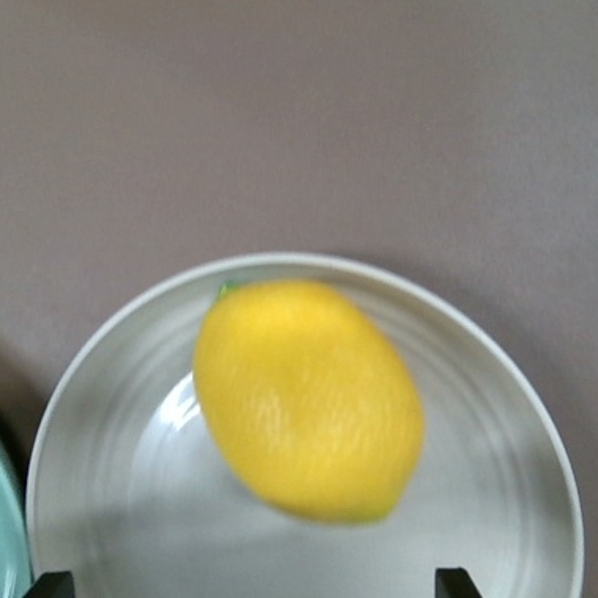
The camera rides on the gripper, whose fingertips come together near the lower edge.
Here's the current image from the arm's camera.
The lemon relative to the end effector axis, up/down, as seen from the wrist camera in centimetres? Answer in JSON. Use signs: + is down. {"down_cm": -4.6}
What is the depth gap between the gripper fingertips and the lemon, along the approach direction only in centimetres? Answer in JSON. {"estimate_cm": 1.2}
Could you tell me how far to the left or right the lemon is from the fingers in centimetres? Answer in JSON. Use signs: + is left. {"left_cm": -1.4}
